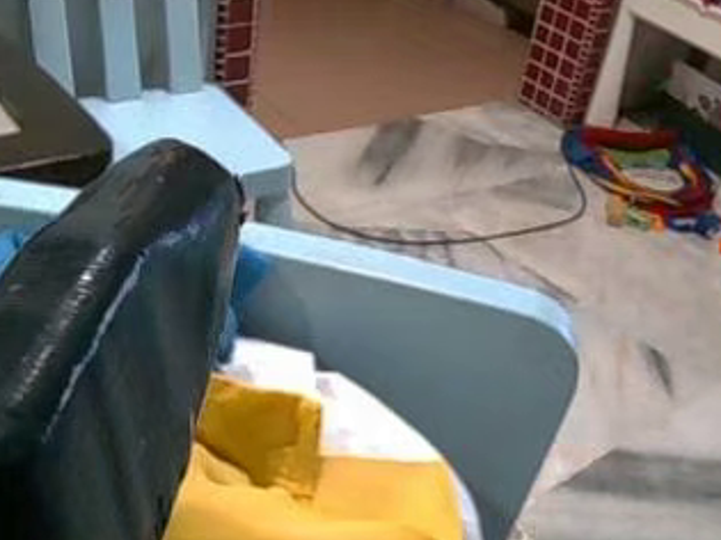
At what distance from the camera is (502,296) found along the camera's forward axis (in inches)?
17.62

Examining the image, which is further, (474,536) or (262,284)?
(262,284)

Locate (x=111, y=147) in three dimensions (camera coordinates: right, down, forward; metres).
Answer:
(-0.243, -0.121, 0.928)

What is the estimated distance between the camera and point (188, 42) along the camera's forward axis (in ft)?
4.356

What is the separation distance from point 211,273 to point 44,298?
0.026 meters

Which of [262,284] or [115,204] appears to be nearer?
[115,204]

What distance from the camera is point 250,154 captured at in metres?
1.216

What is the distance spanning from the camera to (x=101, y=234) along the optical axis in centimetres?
7.7

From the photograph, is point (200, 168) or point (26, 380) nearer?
point (26, 380)

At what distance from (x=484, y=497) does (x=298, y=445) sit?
0.172 metres

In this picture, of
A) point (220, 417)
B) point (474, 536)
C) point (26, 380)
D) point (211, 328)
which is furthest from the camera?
point (474, 536)

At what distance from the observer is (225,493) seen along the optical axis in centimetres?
28.8

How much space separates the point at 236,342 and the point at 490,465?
0.501 feet

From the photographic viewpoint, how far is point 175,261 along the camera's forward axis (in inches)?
3.24

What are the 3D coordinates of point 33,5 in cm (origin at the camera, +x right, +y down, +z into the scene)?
(-41.9, -34.1, 120.8)

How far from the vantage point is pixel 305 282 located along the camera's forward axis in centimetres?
44.4

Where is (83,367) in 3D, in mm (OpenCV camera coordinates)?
(-19, 6, 66)

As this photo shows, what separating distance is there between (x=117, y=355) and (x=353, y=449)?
30.6 cm

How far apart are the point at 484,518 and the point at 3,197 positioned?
287 millimetres

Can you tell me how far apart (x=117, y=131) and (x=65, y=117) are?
0.278 metres

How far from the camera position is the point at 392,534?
0.985 ft

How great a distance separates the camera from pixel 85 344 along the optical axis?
0.220 ft

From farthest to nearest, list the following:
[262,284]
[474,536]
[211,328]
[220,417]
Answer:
[262,284]
[474,536]
[220,417]
[211,328]
